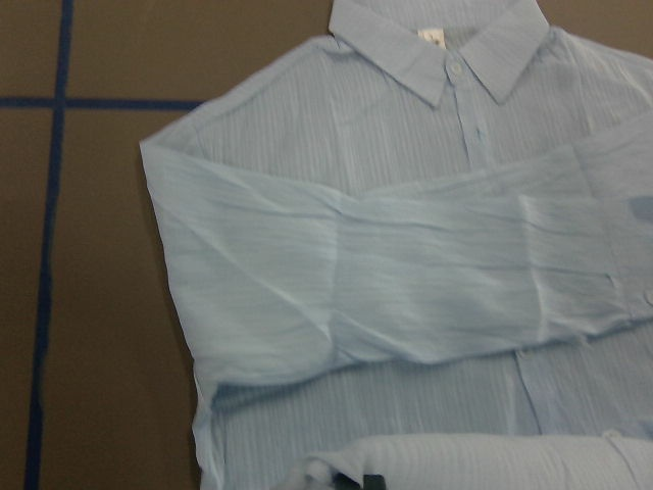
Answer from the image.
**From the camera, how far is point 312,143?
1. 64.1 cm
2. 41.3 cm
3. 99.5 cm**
2

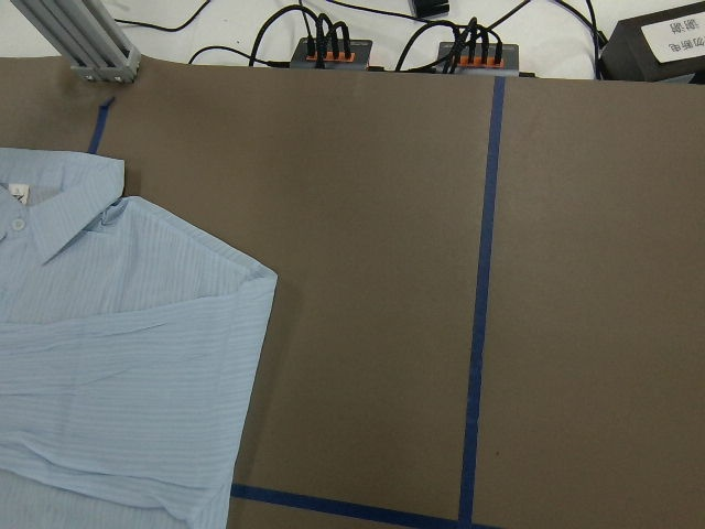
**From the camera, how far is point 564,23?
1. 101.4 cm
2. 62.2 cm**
2

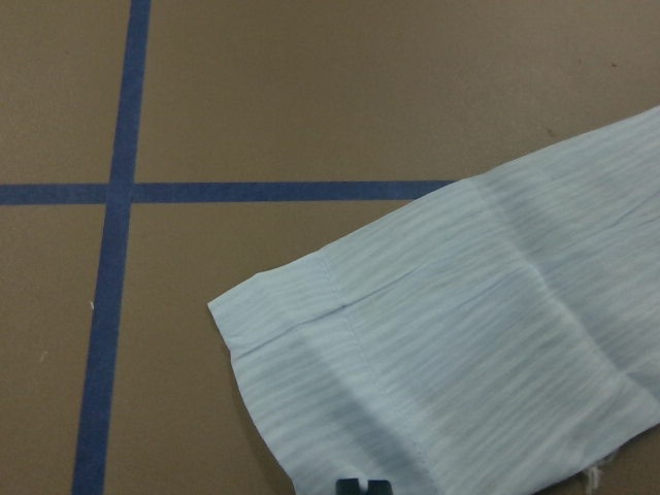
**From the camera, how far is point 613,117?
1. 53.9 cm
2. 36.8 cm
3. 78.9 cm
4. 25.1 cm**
4

